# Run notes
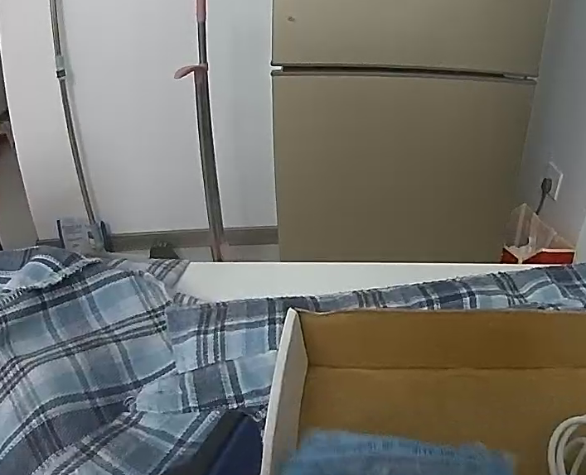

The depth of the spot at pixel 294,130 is 39.3 in.
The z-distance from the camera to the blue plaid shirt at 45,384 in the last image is 9.4 in.
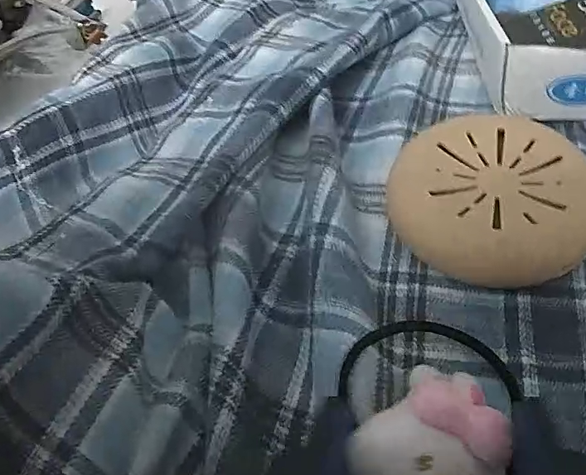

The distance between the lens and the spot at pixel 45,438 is 4.2 in.
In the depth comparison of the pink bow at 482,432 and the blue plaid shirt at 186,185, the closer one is the pink bow.
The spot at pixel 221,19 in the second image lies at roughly 11.7 in from the camera.
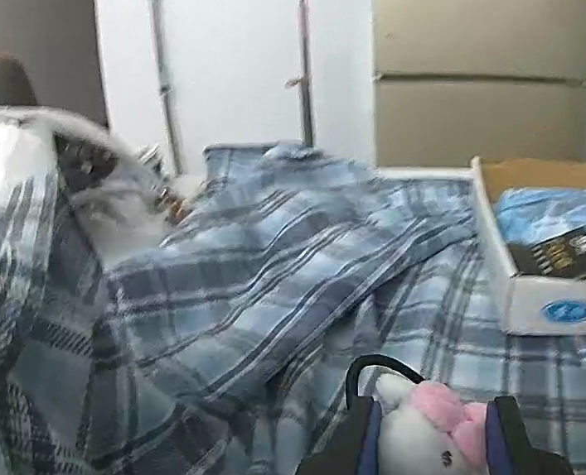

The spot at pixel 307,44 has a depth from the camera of 50.5 in.
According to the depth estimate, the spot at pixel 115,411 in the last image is 5.3 in from the camera.
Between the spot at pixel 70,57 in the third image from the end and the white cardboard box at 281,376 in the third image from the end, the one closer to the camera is the white cardboard box at 281,376 in the third image from the end.
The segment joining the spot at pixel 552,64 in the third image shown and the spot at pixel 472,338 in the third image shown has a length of 39.9 in.
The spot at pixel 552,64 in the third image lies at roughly 40.6 in from the camera.
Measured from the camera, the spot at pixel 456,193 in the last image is 17.3 in away.
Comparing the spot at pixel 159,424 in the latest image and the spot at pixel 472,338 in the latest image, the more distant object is the spot at pixel 472,338 in the latest image.
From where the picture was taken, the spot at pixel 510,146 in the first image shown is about 39.0 in away.
